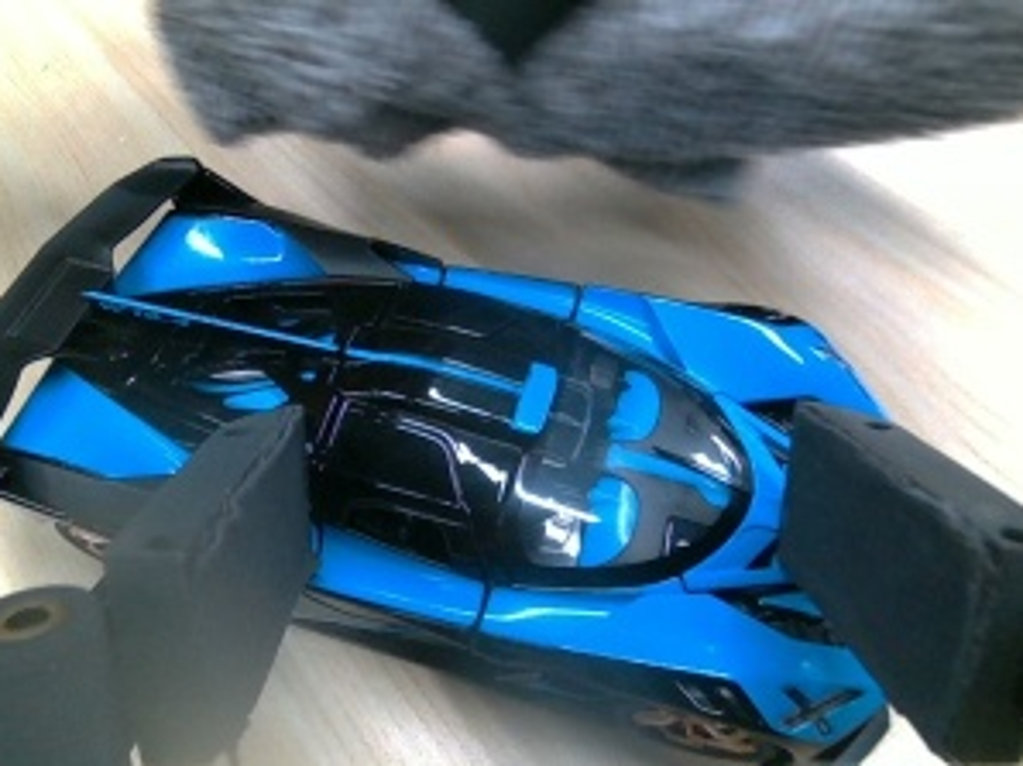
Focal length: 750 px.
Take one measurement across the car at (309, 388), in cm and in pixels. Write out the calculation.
True size ≈ 12.6 cm
Edge pixels: (11, 286), (774, 547)
Size in pixels = √((774 - 11)² + (547 - 286)²) = 806 px
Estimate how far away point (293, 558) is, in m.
0.085
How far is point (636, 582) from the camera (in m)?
0.100
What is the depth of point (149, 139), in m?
0.196
